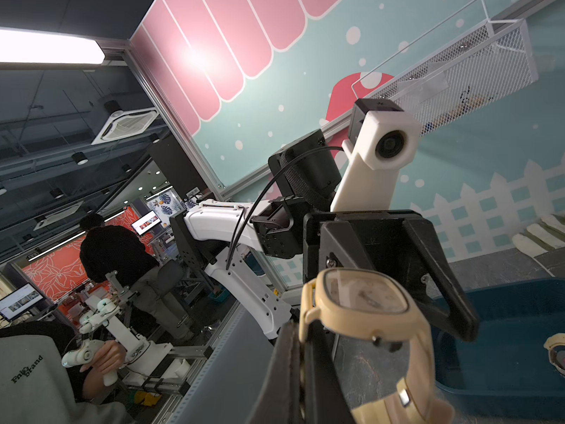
How far away does point (x=469, y=326) sit from the point where this was shot in millimetres? Just the number.
126
How far is point (x=246, y=109) from me, looking through this camera in millimetres? Just the number.
679
What's the spatial distance between point (x=219, y=340) and point (x=252, y=62) in millimetres? Just the number.
872
Estimate the camera's range to point (x=252, y=62). Give it in millimetres. Just the number.
614
Tell me if point (x=219, y=340) is beyond 600 millimetres from the camera. Write 1 for yes and 0 for no.
1
